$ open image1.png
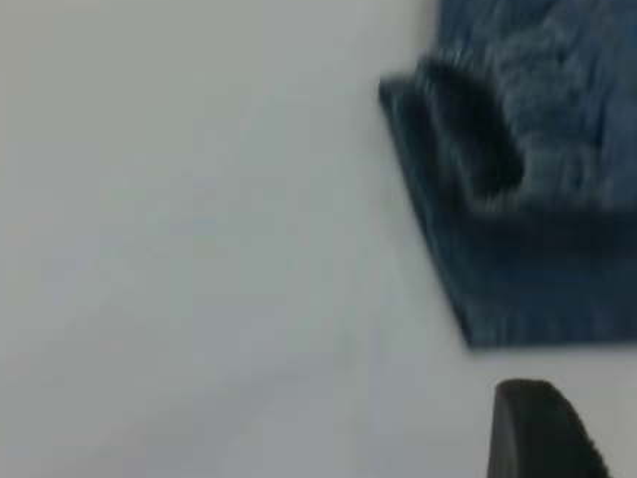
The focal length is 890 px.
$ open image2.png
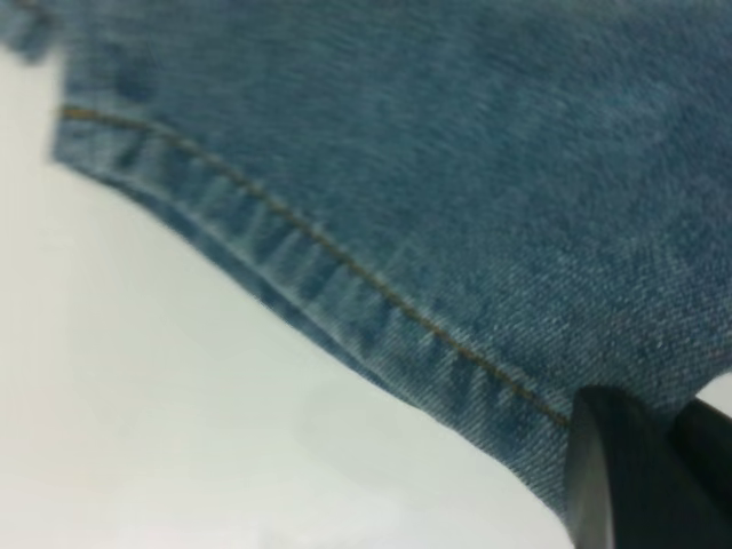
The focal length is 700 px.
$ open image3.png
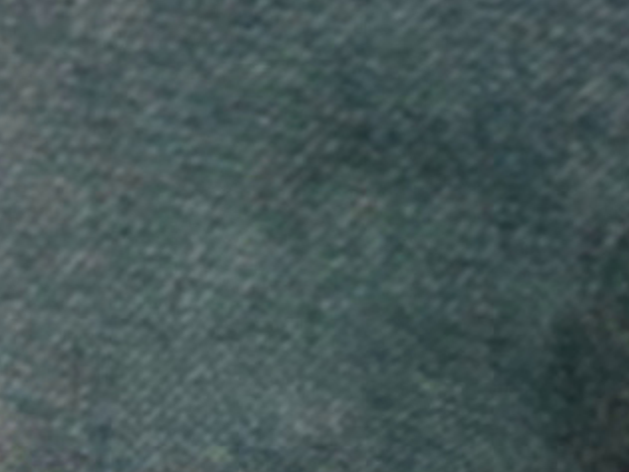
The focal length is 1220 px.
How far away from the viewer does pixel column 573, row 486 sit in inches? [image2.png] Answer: 4.7
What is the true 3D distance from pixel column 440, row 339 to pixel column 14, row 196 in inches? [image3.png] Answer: 1.6
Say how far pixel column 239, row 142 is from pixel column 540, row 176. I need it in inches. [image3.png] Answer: 1.0
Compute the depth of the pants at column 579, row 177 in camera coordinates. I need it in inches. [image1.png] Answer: 21.0
